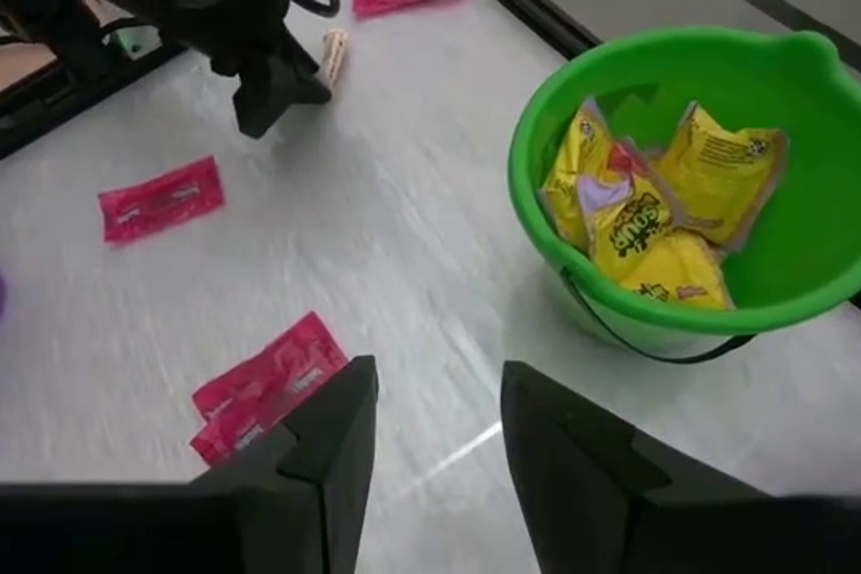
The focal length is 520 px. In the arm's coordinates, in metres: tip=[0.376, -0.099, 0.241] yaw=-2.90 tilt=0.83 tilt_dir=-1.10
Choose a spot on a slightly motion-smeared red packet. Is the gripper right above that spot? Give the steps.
Slightly motion-smeared red packet: pixel (244, 399)
Spot straight below the gripper: (501, 481)
Gap right in the image ~ -0.174 m
Gap up in the image ~ 0.056 m
Image right, in the arm's axes = (cos(yaw), sin(yaw)) = (cos(-2.90), sin(-2.90)) = (-0.971, -0.239)
Image up, in the arm's axes = (-sin(yaw), cos(yaw)) = (0.239, -0.971)
Move = gap right * image right + gap up * image up = -0.174 * (-0.971, -0.239) + 0.056 * (0.239, -0.971) = (0.182, -0.013) m
New position = tip + move = (0.376, -0.099) + (0.182, -0.013) = (0.558, -0.112) m
Length of the move = sqrt(0.182**2 + (-0.013)**2) = 0.182 m
Lined up (within 0.02 m)? 0.182 >= 0.02, so no
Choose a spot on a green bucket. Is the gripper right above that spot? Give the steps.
Green bucket: pixel (769, 80)
Spot straight below the gripper: (501, 481)
Gap right in the image ~ 0.157 m
Gap up in the image ~ 0.182 m
Image right, in the arm's axes = (cos(yaw), sin(yaw)) = (cos(-2.90), sin(-2.90)) = (-0.971, -0.239)
Image up, in the arm's axes = (-sin(yaw), cos(yaw)) = (0.239, -0.971)
Move = gap right * image right + gap up * image up = 0.157 * (-0.971, -0.239) + 0.182 * (0.239, -0.971) = (-0.109, -0.214) m
New position = tip + move = (0.376, -0.099) + (-0.109, -0.214) = (0.267, -0.313) m
Length of the move = sqrt((-0.109)**2 + (-0.214)**2) = 0.240 m
Lined up (within 0.02 m)? 0.240 >= 0.02, so no
